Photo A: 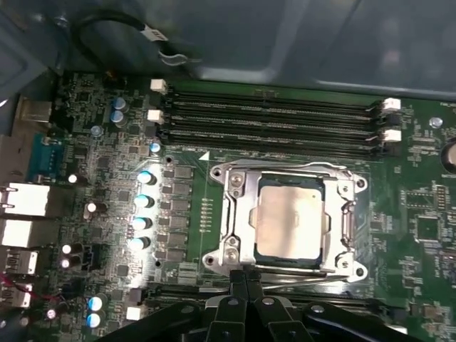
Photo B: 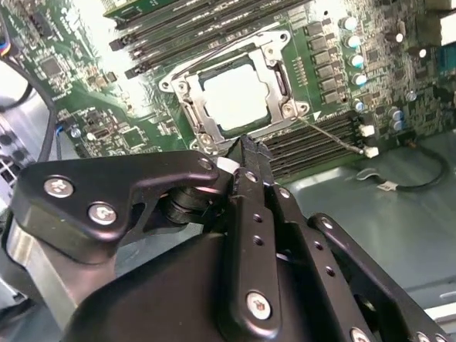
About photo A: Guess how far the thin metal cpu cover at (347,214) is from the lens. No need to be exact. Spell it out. One hundred seventy-six millimetres.
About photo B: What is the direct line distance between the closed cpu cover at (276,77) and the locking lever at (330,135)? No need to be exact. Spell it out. Sixty-eight millimetres.
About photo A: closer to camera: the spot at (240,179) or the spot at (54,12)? The spot at (54,12).
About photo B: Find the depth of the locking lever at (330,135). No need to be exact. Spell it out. Two hundred fifty-two millimetres.
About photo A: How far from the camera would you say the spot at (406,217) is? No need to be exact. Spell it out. One hundred eighty-two millimetres.
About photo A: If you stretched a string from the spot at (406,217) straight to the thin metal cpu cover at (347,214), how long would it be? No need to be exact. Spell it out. Forty-two millimetres.
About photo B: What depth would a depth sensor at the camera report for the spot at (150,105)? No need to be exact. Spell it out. Two hundred forty-two millimetres.
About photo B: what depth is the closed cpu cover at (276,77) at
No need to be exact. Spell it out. Two hundred twenty-five millimetres.
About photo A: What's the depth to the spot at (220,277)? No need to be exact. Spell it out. One hundred seventy-four millimetres.
